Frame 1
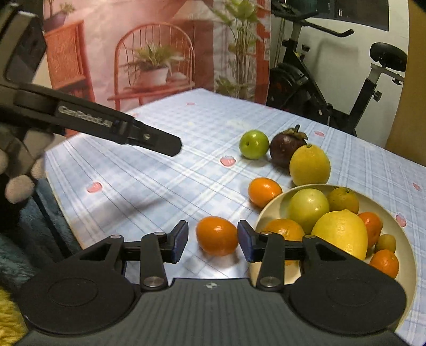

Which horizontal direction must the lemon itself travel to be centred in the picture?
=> left
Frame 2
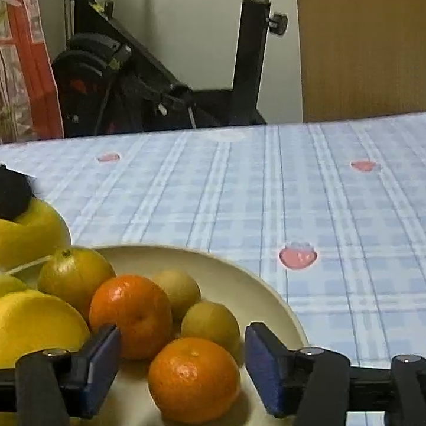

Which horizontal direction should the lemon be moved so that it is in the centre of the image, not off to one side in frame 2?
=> right
